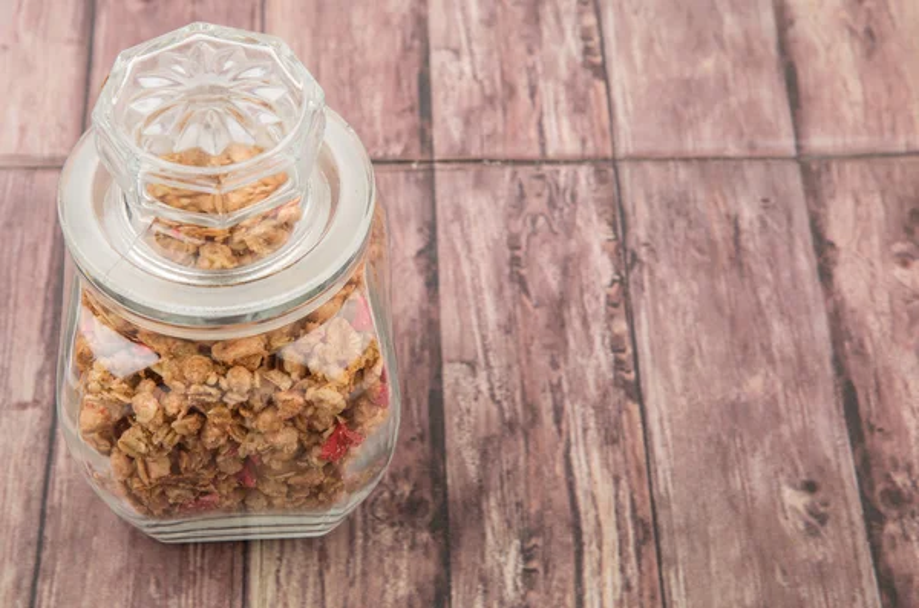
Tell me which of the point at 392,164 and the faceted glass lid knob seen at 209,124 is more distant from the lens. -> the point at 392,164
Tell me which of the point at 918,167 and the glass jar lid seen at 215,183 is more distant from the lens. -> the point at 918,167
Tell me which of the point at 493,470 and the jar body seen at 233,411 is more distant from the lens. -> the point at 493,470
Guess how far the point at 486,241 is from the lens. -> 627 millimetres
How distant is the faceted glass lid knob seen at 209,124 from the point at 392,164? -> 163 millimetres
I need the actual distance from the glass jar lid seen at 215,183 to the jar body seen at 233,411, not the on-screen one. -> 67 millimetres
